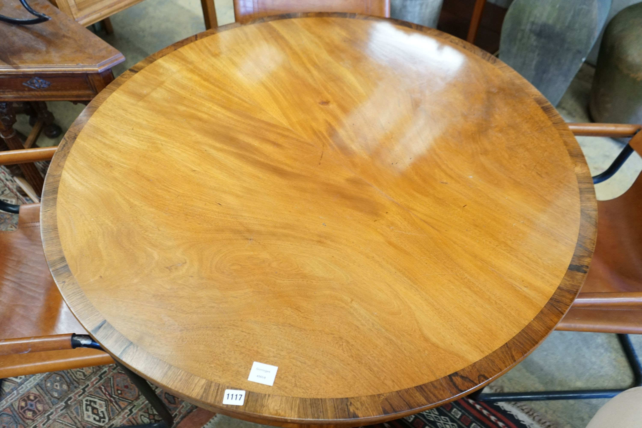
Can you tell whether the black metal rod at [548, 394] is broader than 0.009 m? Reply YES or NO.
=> YES
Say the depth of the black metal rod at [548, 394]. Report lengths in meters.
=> Roughly 1.90 m
